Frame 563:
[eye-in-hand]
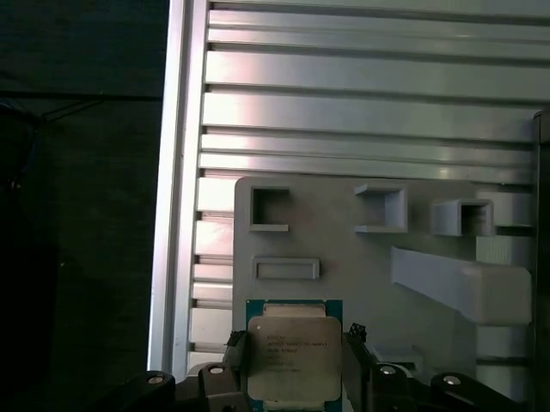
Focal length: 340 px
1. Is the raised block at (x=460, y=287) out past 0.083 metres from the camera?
yes
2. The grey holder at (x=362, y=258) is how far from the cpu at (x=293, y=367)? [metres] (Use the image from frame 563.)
0.167 metres
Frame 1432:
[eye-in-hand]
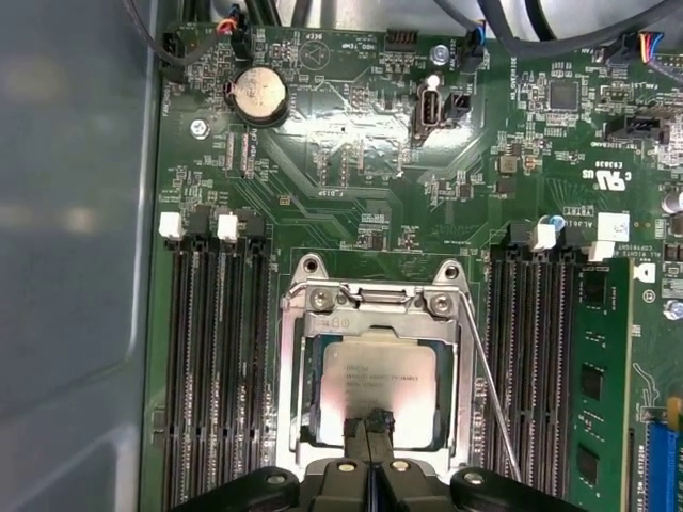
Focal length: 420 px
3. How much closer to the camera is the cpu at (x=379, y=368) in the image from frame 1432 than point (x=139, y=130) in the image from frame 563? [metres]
0.993 metres
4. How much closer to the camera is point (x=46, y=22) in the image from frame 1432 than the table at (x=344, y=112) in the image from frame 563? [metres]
0.207 metres
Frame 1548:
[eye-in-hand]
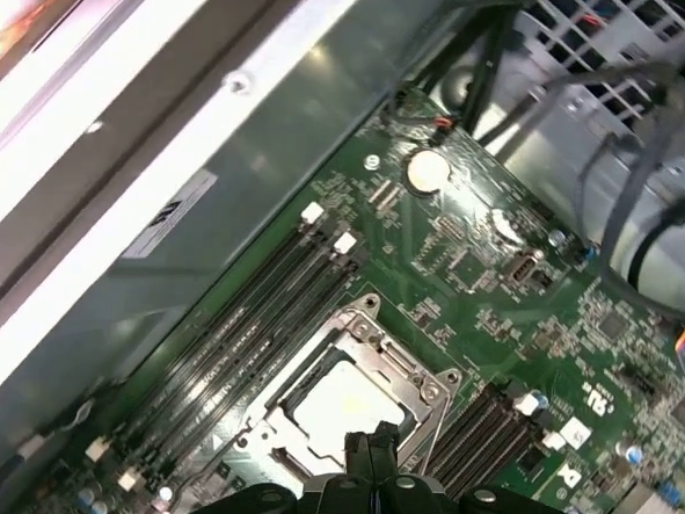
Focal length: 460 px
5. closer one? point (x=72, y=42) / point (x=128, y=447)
point (x=128, y=447)
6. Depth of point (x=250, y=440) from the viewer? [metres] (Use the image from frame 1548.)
0.225 metres
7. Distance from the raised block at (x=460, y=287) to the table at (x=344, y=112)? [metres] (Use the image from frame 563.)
0.191 metres
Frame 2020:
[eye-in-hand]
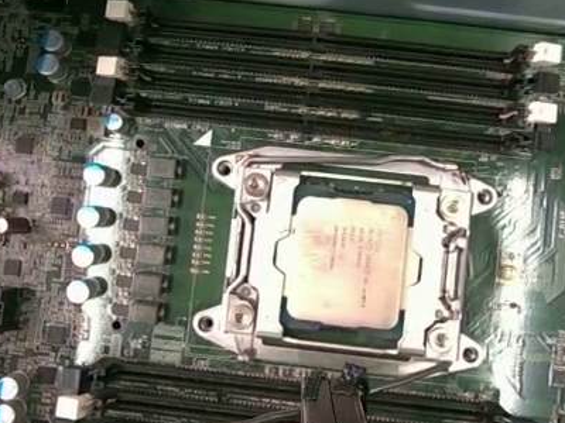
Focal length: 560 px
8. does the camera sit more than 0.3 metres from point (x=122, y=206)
no
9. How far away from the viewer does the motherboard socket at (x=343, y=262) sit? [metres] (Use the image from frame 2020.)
0.196 metres
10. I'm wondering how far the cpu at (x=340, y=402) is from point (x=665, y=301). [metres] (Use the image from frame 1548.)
0.187 metres
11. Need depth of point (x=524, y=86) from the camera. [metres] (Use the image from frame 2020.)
0.189 metres
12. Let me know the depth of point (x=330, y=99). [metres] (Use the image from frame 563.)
0.314 metres
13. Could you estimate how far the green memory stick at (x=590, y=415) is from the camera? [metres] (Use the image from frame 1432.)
0.154 metres
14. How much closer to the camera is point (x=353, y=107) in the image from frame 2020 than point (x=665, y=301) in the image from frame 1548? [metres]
0.047 metres
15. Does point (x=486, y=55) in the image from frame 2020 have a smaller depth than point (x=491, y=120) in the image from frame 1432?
no
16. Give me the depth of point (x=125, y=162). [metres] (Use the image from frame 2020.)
0.208 metres
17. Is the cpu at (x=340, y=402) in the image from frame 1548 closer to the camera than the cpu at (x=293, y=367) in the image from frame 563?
no
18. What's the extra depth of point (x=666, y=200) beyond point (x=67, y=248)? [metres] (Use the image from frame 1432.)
0.054 metres
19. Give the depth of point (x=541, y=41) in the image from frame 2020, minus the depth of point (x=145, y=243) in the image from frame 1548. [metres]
0.083 metres
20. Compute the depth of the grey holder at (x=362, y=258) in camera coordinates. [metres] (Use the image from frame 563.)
0.302 metres
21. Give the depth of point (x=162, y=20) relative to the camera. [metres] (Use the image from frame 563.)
1.174 metres
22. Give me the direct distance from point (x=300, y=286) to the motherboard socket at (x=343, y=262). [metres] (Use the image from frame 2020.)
0.017 metres
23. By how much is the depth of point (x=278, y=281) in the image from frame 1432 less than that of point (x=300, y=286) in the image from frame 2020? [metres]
0.029 metres
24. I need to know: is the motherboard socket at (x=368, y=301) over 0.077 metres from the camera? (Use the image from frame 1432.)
yes
